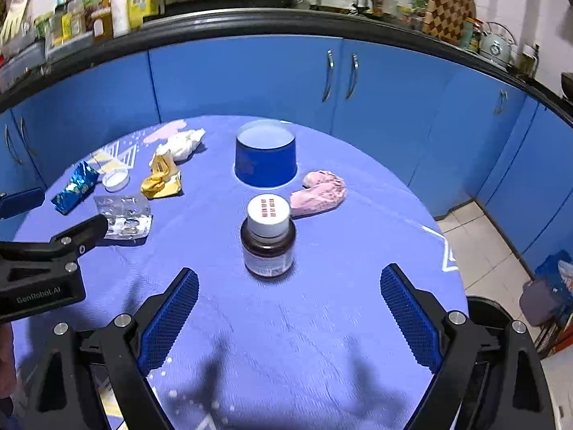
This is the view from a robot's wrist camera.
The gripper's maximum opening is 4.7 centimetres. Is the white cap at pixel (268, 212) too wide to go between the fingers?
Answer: no
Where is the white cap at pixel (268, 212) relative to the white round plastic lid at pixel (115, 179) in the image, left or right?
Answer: right
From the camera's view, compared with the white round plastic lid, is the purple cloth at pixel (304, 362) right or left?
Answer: right
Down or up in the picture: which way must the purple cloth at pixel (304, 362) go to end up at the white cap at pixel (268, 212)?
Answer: up
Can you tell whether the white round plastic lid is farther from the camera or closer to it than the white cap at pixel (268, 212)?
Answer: farther
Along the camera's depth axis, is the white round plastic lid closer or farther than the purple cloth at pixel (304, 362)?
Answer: farther
